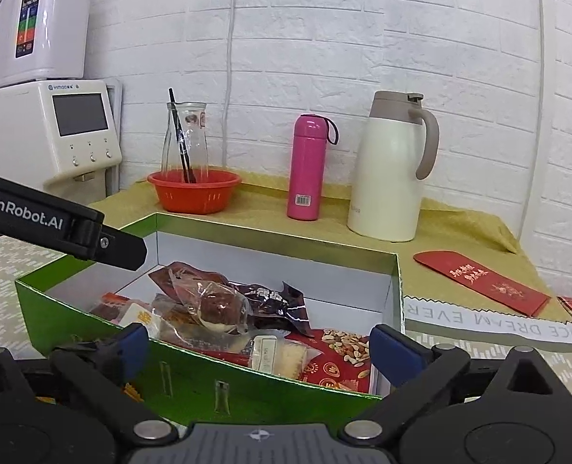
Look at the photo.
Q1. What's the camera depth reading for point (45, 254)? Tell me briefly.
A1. Roughly 41.5 cm.

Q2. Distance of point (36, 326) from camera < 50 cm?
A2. yep

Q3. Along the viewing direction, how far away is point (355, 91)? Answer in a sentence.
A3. I'd say 67.0 cm.

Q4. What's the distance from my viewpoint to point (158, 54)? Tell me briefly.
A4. 74.1 cm from the camera.

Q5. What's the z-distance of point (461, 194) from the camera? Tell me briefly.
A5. About 67.2 cm.

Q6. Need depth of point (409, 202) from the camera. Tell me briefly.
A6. 59.6 cm, roughly.

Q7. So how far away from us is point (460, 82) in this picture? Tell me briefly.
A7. 60.9 cm or so.

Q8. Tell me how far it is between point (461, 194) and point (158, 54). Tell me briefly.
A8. Just about 74.3 cm.

